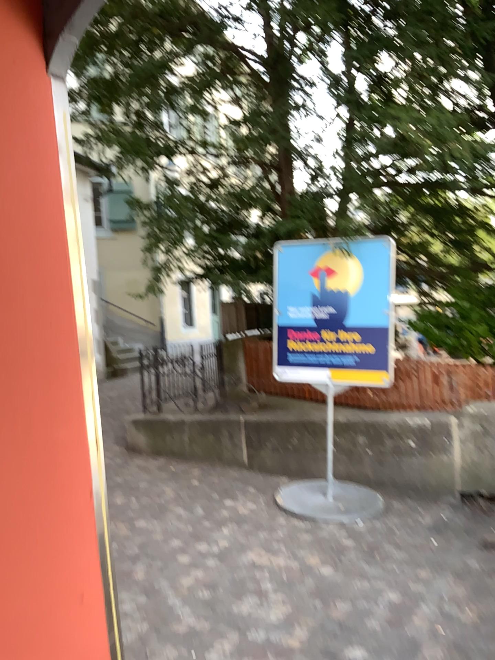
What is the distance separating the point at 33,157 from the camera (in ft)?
2.93

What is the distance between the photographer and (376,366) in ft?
15.4

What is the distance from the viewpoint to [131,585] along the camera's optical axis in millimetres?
3393

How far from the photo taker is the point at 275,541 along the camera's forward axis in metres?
4.04

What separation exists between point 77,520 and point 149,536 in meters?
3.49

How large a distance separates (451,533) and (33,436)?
4.00 meters

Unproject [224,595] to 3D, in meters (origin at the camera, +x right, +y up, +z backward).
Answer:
(-0.14, -1.55, -3.21)

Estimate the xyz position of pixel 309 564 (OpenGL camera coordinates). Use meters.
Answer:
(0.40, -1.55, -3.64)

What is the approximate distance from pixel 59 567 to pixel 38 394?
28cm

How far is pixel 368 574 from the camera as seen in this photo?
3.45m

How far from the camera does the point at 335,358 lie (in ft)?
15.6

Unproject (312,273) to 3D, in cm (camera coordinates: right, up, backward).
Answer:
(55, 48, -481)

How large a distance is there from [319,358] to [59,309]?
402 centimetres

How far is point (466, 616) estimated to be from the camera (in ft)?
9.47

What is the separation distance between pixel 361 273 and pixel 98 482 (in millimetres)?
3983

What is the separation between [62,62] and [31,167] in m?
0.20

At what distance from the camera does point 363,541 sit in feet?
13.2

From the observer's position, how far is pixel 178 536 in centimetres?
414
